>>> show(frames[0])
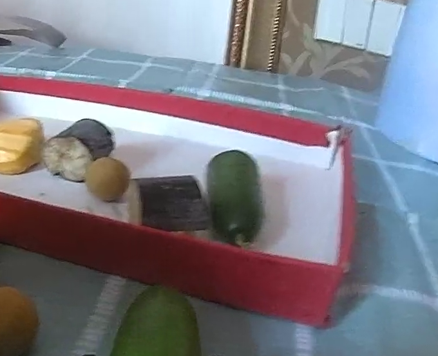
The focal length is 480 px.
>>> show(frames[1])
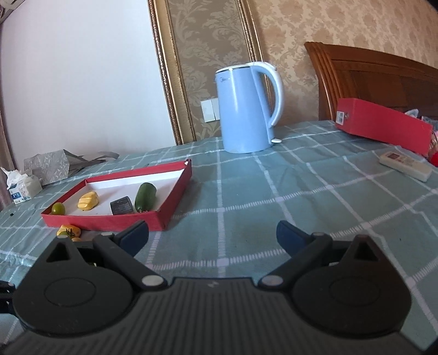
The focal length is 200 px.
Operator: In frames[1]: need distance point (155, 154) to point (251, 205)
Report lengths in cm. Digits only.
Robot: 48.4
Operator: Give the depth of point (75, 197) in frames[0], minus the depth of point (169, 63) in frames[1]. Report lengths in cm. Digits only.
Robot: -42.6
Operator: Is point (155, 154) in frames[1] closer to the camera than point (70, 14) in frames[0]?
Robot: yes
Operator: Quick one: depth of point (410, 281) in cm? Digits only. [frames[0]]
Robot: 26.0
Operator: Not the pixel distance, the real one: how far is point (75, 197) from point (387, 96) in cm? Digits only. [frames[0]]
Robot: 37.5
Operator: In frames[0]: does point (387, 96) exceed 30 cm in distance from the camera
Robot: yes
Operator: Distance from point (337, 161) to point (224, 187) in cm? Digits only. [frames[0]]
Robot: 12.9
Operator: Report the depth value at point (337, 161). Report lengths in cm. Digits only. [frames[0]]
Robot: 35.7
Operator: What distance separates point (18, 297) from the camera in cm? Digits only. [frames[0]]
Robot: 16.6
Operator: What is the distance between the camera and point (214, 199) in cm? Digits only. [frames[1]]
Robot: 33.1
